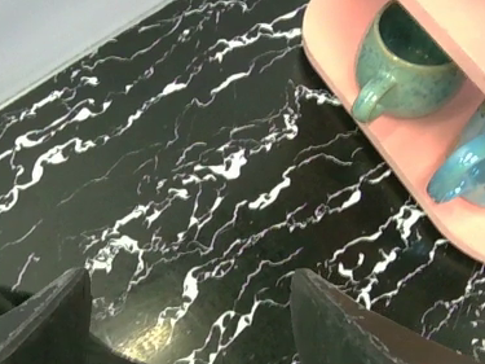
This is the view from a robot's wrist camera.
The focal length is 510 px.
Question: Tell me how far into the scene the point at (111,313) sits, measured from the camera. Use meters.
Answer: 0.483 meters

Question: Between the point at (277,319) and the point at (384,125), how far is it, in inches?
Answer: 8.9 inches

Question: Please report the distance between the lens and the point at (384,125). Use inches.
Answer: 21.2 inches

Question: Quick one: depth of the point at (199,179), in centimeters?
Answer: 54.6 centimeters

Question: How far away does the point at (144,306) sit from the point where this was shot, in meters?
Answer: 0.486 meters

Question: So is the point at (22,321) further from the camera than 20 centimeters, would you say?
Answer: nope

